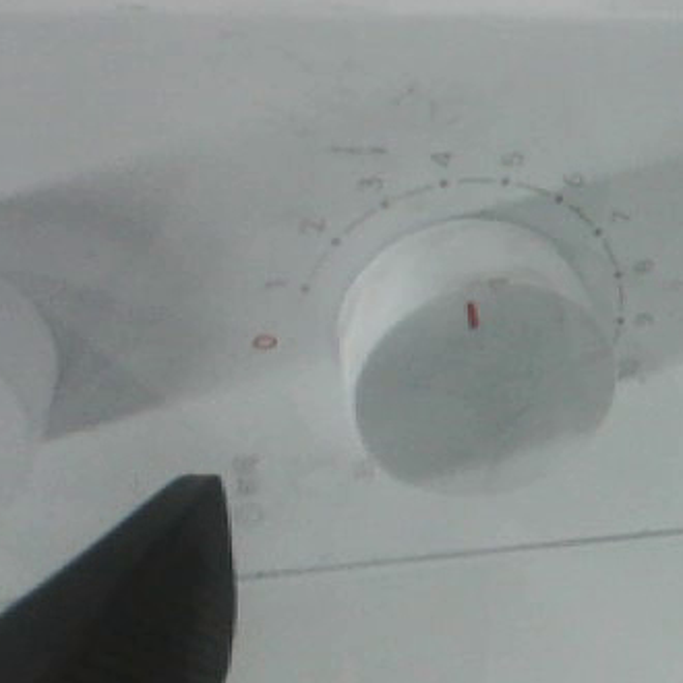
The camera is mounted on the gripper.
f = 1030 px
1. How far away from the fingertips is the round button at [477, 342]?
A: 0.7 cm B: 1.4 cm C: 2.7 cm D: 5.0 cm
C
